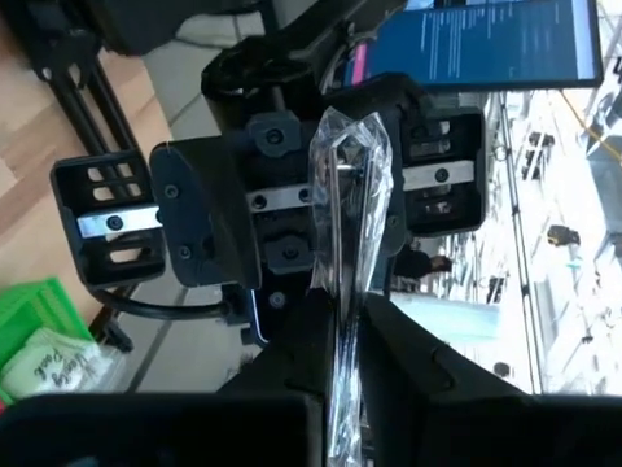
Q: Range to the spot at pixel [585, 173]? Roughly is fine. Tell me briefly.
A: The spot at pixel [585, 173] sits about 259 cm away.
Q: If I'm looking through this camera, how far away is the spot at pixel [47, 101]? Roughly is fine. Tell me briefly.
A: It's about 49 cm away.
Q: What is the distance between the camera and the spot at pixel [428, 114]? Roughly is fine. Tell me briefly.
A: 18 cm, roughly.
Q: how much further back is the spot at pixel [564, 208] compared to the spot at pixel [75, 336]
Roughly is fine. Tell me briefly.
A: Depth difference is 216 cm.
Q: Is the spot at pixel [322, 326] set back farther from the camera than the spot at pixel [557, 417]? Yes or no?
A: Yes
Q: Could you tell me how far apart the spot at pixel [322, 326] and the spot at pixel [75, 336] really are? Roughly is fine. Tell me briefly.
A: Around 52 cm.
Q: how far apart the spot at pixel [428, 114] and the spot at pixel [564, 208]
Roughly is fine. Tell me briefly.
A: Approximately 293 cm.
